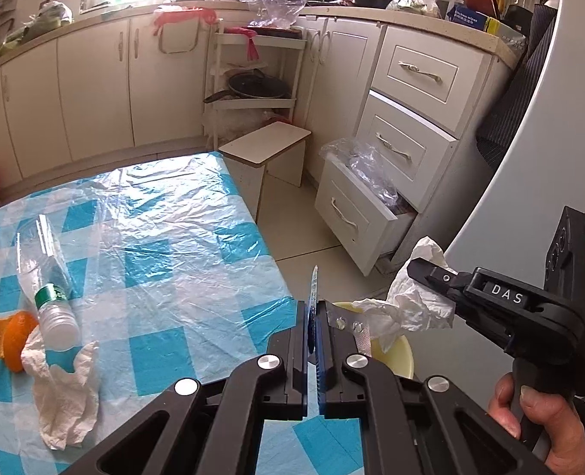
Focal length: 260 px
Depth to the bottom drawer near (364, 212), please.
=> Around 677 mm
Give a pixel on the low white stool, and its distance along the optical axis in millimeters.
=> (264, 148), 827 mm
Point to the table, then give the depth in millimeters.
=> (178, 238), 282 mm
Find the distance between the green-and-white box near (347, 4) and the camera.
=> No green-and-white box in view
